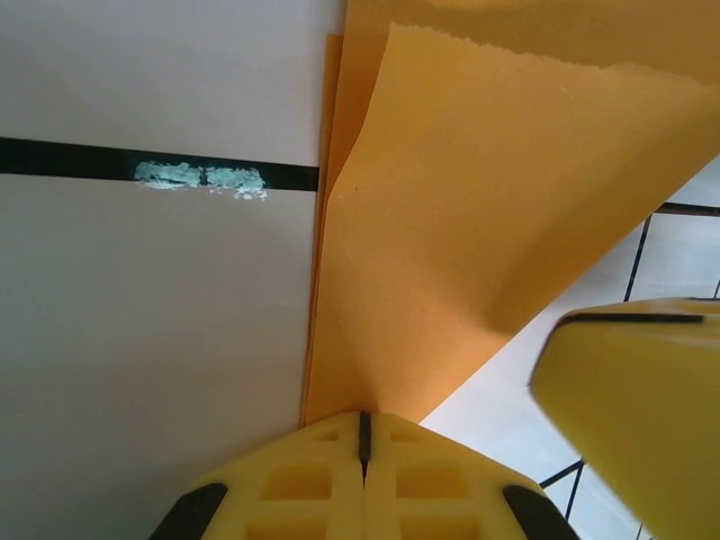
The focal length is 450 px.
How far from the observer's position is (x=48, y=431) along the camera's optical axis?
2.38 inches

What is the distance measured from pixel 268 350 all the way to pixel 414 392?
0.039m

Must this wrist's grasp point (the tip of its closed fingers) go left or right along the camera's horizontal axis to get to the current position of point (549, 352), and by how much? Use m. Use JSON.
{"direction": "right", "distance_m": 0.032}

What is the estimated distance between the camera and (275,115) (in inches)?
2.64

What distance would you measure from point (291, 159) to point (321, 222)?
0.012 metres

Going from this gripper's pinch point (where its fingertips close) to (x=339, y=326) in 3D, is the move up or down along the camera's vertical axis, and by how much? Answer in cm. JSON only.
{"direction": "up", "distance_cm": 2.4}

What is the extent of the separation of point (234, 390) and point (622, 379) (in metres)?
0.062

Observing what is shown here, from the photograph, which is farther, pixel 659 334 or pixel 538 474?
pixel 538 474

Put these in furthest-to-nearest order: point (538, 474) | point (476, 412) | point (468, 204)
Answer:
point (538, 474) → point (476, 412) → point (468, 204)

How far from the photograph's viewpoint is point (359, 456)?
0.072 m

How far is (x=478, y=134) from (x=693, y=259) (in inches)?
5.98

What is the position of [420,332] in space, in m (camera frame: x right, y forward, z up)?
(0.013, 0.096, -0.013)

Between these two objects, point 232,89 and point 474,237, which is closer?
point 232,89

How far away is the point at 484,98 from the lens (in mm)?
89

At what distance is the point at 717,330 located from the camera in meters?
0.065

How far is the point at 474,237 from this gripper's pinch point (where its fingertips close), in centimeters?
4.8

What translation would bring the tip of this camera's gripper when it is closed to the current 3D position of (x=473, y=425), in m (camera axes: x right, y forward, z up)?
(0.030, 0.028, -0.008)

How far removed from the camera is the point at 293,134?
69mm

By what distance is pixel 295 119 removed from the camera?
69 mm

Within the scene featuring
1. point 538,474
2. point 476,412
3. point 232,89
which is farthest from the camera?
point 538,474

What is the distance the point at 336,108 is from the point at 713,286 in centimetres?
22.5

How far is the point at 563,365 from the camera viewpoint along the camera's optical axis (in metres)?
0.074

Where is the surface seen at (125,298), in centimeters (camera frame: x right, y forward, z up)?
(-3.2, 6.2, -0.4)

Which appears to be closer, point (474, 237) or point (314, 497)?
point (314, 497)

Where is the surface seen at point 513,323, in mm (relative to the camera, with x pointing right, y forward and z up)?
(40, 114, -13)

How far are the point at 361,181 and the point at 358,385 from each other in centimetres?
4.1

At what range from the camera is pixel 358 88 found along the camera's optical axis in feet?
0.240
